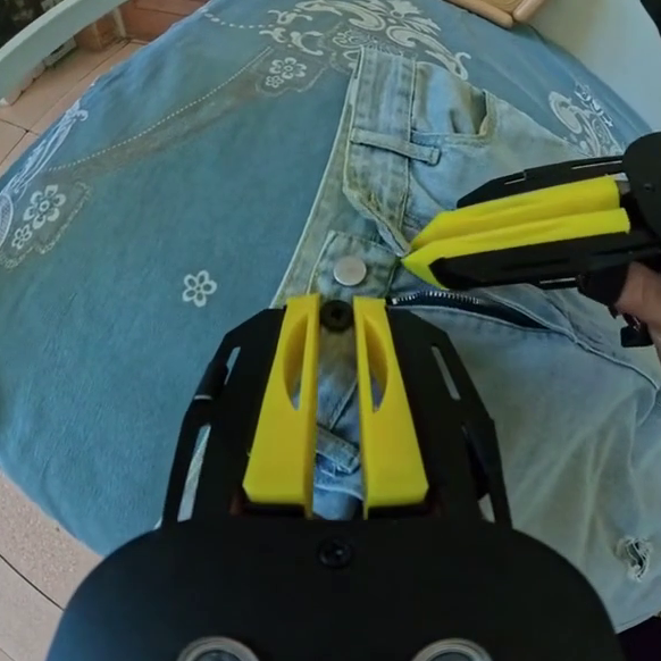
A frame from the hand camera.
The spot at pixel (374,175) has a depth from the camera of 10in.
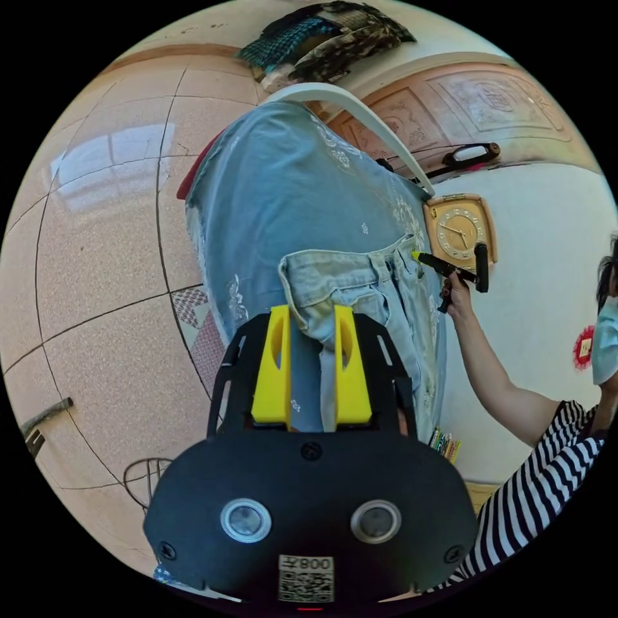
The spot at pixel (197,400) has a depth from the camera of 26in.
